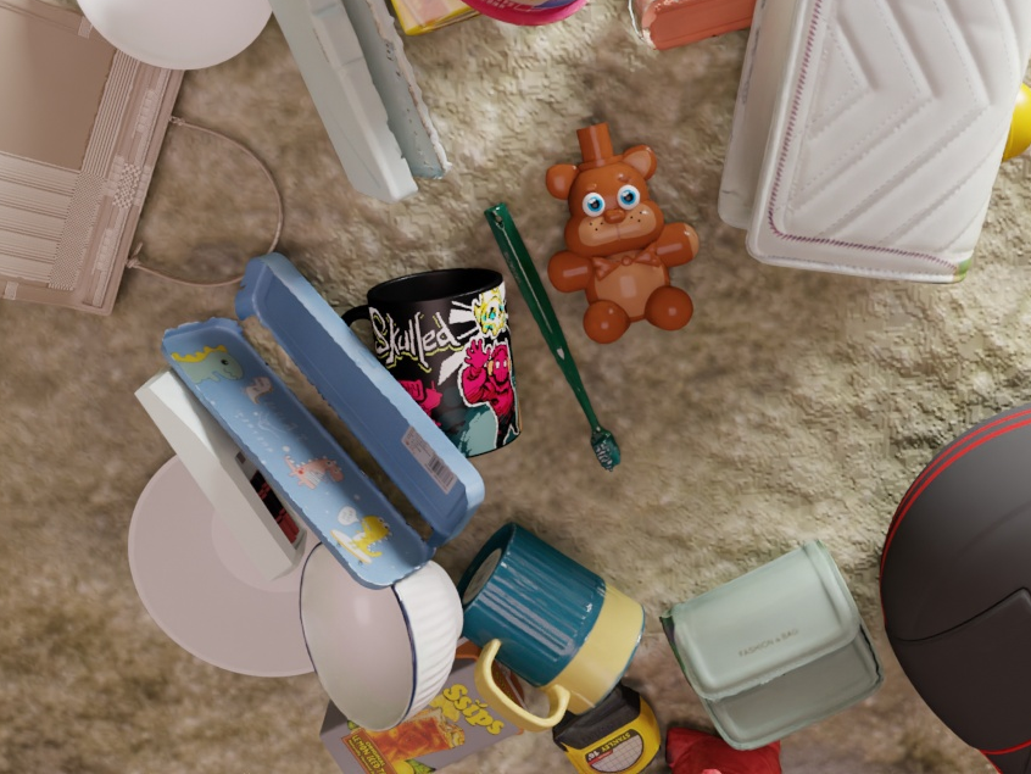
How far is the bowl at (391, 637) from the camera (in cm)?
68.4
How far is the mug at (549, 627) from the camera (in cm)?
71.8
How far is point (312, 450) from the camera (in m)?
0.61
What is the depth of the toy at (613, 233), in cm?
67.3
